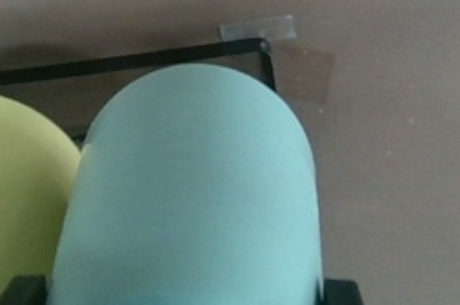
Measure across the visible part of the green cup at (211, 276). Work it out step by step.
Real size: about 5.5 cm
Edge pixels: (51, 276), (322, 276)
Size in the image = 322 - 51 = 271 px
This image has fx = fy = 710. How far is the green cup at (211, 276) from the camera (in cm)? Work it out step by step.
Distance = focal length * real size / size in the image = 710 * 5.5 / 271 = 14.4 cm
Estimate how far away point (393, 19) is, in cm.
28.8
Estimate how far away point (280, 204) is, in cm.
15.3
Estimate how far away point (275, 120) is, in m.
0.182
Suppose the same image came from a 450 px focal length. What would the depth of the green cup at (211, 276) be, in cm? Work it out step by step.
Distance = focal length * real size / size in the image = 450 * 5.5 / 271 = 9.1 cm
